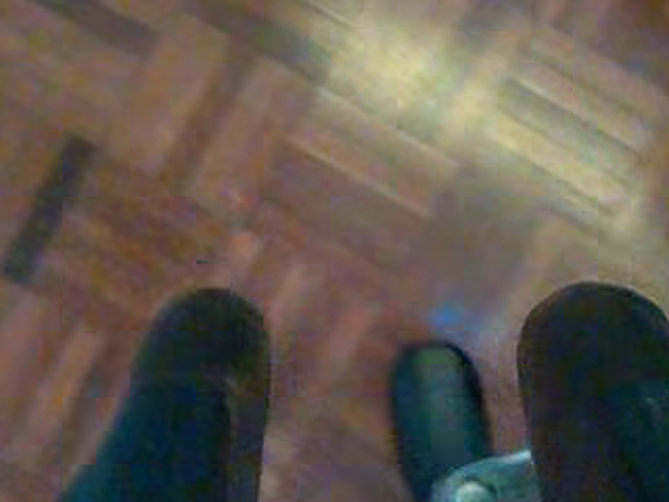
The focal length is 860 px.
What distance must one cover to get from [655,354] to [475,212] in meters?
0.56

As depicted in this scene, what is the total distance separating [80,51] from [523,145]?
1.104ft

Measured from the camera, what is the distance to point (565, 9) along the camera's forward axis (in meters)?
0.64

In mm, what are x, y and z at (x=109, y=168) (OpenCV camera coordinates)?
(-167, -61, 639)

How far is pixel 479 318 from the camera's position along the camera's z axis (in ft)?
2.08

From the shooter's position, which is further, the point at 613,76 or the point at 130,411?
the point at 613,76

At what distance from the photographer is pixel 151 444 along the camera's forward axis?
6.7cm

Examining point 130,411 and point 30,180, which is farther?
point 30,180

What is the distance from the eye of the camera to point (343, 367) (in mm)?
635

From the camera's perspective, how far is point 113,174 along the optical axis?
2.095 feet

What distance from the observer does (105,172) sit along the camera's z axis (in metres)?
0.64

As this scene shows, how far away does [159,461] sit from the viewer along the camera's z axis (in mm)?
65

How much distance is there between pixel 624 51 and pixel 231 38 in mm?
291

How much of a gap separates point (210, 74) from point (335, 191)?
12.7 cm

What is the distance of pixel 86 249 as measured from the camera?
63.7 cm

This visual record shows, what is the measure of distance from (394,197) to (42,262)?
0.27m

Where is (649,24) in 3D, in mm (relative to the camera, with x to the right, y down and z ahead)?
(233, -167, 637)

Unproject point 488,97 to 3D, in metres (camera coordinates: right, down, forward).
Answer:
(0.113, -0.113, 0.636)

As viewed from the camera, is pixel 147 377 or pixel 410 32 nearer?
pixel 147 377

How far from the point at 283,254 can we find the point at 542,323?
1.784 ft

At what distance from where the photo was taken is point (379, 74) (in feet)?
2.10
